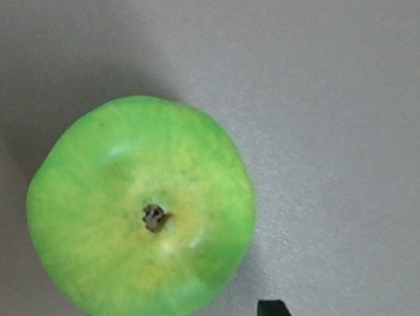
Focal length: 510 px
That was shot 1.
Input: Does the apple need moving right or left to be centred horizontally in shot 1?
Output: right
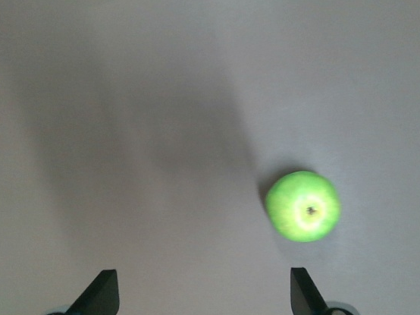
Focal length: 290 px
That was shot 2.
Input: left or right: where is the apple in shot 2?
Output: right
